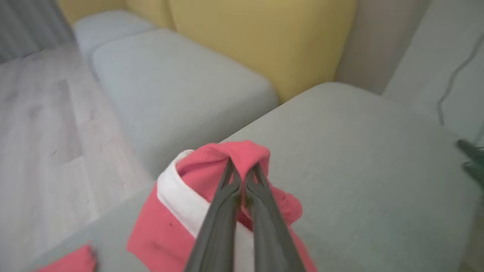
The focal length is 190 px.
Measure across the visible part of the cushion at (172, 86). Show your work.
Actual span ≈ 54.9 cm
Edges: (118, 117), (225, 57)
Span in pixels = sqrt((225 - 118)^2 + (117 - 57)^2) = 123 px
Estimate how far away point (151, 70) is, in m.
0.827
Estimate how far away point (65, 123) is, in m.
1.195
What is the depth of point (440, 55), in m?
0.715
